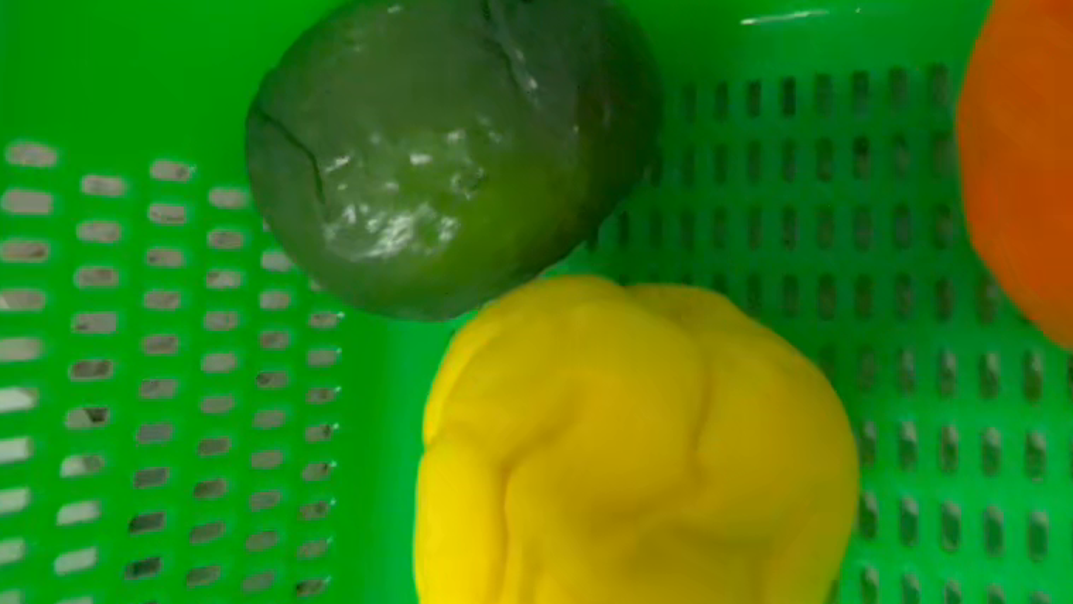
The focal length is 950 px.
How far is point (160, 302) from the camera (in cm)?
16.9
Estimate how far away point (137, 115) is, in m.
0.16
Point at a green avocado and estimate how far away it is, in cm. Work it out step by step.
Pixel: (454, 116)
Edges: (278, 236), (635, 27)
Size in the image = sqrt((635 - 278)^2 + (236 - 27)^2) = 414 px
True size: about 6.9 cm
Depth = focal length * true size / size in the image = 950 * 6.9 / 414 = 15.8 cm
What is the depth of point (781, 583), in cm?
12.1
